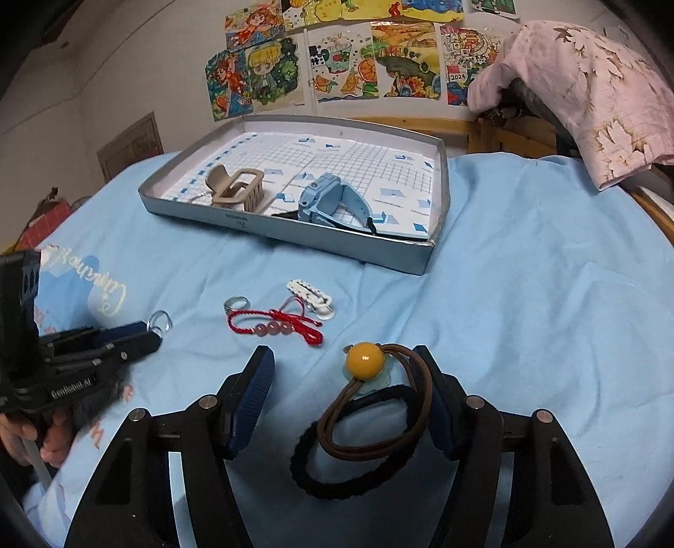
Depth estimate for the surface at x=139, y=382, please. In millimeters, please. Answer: About 121mm.
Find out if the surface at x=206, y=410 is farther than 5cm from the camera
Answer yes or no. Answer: yes
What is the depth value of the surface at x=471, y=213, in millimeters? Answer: Its depth is about 210mm.
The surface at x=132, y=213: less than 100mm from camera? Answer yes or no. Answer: no
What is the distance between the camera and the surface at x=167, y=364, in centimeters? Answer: Roughly 13.4cm.
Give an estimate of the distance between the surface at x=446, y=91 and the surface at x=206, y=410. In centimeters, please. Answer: I'd say 116.5cm.
